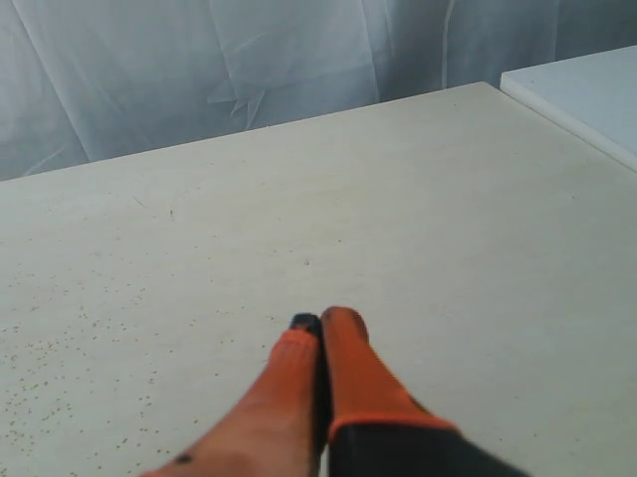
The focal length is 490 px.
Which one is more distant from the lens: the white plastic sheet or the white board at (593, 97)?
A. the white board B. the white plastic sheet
B
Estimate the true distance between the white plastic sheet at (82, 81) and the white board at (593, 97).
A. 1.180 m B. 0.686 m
B
